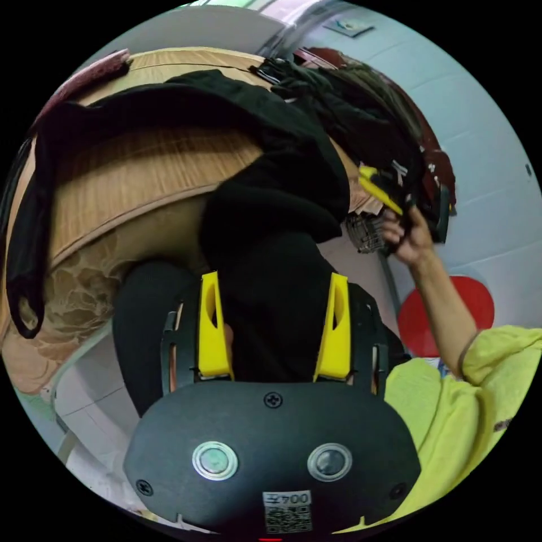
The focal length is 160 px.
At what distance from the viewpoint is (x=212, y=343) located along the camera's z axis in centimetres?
7.0

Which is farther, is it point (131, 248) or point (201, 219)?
point (201, 219)

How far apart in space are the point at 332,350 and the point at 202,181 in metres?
0.225

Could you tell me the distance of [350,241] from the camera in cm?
145.4

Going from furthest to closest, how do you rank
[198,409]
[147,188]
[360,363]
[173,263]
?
[173,263] > [147,188] > [360,363] > [198,409]

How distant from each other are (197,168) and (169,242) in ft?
0.354

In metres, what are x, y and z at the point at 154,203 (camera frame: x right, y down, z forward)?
(-0.135, -0.084, 0.142)

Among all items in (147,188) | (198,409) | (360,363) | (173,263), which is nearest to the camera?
(198,409)

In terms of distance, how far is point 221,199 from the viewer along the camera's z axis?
17.6 cm

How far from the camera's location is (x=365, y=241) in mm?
1367

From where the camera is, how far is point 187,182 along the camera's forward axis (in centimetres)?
16.4

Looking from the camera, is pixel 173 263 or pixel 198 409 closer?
pixel 198 409

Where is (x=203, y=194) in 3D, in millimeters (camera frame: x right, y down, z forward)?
(-87, -104, 175)

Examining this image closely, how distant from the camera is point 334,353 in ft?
0.220

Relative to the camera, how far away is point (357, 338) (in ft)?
0.235

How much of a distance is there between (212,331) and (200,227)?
17.0cm

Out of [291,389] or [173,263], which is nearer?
[291,389]

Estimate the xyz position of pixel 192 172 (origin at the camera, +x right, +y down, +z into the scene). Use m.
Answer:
(-0.105, -0.138, 0.169)

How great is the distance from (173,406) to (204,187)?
0.215 metres

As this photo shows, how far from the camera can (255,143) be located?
0.232 meters

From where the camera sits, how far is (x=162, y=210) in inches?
5.91

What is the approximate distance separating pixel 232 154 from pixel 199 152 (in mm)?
53
